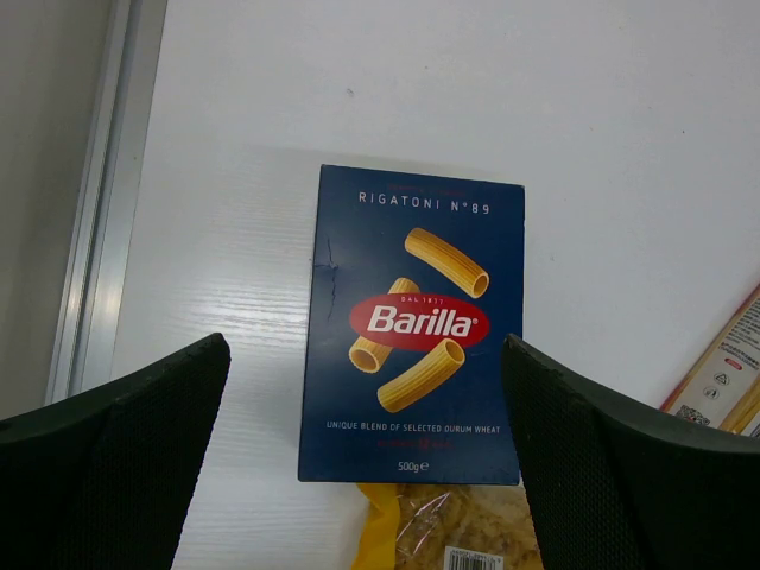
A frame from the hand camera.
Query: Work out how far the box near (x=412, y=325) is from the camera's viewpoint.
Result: 0.285 metres.
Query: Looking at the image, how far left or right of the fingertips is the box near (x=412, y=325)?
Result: Right: 0.025 metres.
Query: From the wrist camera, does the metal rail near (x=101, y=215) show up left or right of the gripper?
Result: Left.
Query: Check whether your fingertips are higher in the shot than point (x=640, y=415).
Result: Yes.
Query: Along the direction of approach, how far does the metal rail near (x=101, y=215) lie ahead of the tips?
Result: 0.183 metres.
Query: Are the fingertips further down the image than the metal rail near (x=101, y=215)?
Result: Yes.
